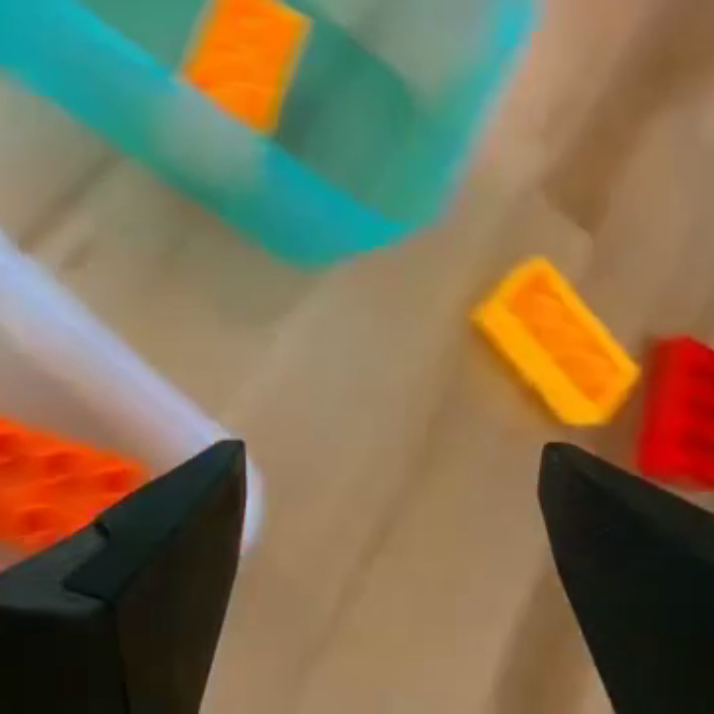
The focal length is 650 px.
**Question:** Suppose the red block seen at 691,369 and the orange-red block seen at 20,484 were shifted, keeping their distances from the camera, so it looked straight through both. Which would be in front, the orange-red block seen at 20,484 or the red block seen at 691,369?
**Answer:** the orange-red block

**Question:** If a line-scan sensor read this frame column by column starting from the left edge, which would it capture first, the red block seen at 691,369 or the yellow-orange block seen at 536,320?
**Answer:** the yellow-orange block

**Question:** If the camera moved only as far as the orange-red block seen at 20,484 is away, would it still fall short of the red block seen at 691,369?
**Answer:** yes

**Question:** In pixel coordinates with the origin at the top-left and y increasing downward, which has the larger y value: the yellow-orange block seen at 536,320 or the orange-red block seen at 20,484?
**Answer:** the orange-red block

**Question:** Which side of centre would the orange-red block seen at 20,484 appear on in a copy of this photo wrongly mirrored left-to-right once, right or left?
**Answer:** right

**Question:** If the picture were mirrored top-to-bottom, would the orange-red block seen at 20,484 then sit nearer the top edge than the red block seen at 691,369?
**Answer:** yes

